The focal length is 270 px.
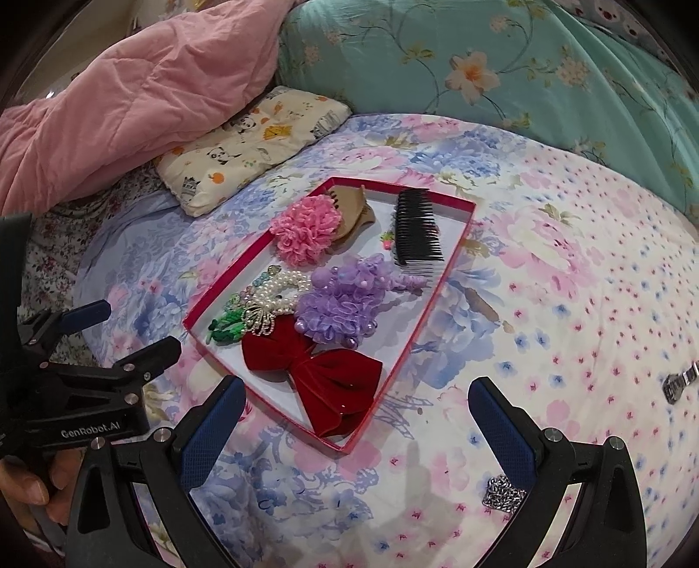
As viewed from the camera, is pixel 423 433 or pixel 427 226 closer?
pixel 423 433

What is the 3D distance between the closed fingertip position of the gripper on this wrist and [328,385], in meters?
0.07

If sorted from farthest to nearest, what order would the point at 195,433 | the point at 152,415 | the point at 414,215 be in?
the point at 414,215 > the point at 152,415 > the point at 195,433

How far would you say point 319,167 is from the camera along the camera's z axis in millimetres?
460

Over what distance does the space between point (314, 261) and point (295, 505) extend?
0.24 meters

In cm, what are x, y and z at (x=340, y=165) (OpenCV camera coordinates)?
(-2.6, -24.4, 44.7)

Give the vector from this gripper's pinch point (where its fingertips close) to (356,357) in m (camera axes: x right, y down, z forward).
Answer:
(0.000, 0.009, 0.081)

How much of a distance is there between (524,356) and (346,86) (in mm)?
654

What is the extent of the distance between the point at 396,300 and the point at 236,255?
0.22 m

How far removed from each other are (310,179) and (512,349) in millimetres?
405

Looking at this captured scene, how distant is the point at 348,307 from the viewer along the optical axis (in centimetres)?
21.2

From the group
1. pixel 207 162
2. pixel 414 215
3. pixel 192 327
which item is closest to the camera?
pixel 192 327

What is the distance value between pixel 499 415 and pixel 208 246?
42.2cm

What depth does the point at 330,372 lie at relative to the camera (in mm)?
200

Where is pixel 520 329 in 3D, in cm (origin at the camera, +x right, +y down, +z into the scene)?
(15.0, 2.6, 21.1)

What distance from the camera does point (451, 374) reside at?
201 millimetres

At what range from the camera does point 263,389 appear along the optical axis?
0.710 feet

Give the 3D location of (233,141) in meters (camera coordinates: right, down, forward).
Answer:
(-0.279, -0.362, 0.492)

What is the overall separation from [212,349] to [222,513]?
0.17m

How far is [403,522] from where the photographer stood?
0.14m

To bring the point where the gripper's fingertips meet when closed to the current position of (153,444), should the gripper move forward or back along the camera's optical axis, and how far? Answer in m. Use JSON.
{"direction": "back", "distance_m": 0.072}

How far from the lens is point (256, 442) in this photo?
0.19 meters

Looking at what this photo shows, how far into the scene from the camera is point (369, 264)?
0.21 metres

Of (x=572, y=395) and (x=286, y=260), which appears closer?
(x=572, y=395)

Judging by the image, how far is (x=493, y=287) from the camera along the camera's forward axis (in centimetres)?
24.1

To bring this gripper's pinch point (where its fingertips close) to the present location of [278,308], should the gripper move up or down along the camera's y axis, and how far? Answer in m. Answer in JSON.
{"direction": "up", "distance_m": 0.029}

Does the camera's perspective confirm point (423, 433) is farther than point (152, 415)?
No
